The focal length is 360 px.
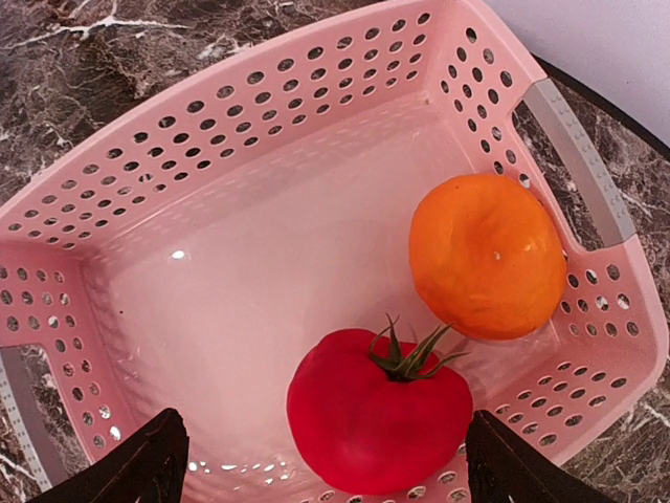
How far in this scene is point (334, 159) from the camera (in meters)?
0.208

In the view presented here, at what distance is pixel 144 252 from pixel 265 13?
200mm

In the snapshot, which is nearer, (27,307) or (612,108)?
(27,307)

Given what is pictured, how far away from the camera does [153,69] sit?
0.232 m

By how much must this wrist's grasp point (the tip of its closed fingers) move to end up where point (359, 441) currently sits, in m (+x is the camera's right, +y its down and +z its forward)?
(0.012, 0.018, 0.026)

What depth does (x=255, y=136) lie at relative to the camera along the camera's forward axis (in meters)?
0.189

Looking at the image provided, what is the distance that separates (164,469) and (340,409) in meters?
0.068

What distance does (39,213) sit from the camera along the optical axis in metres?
0.145

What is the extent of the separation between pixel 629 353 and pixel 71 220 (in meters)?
0.297

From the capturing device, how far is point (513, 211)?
144mm

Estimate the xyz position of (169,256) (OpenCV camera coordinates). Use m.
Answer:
(-0.094, 0.002, 0.203)

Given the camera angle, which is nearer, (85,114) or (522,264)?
(522,264)

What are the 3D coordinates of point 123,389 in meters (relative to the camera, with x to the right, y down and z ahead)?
(-0.127, 0.086, 0.190)

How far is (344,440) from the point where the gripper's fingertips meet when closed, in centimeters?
3.4

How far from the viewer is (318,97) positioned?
0.182 meters

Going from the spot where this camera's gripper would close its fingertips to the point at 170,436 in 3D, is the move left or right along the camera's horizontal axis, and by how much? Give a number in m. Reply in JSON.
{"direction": "left", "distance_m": 0.043}

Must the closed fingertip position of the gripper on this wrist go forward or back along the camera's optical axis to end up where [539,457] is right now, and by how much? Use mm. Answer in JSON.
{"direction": "back", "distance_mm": 30}

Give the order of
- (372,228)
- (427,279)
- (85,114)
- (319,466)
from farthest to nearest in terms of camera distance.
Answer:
(85,114), (372,228), (427,279), (319,466)

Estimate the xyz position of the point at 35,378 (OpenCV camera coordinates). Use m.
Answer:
(-0.220, 0.096, 0.198)

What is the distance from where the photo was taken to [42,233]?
159 mm

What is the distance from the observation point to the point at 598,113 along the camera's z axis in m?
0.210

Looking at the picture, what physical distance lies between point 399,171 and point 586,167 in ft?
0.354

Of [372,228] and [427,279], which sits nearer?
[427,279]

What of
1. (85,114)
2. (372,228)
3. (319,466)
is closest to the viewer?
(319,466)

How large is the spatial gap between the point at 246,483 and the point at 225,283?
123 mm

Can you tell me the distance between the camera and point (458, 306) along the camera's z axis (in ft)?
0.476

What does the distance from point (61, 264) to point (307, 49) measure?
0.630 feet
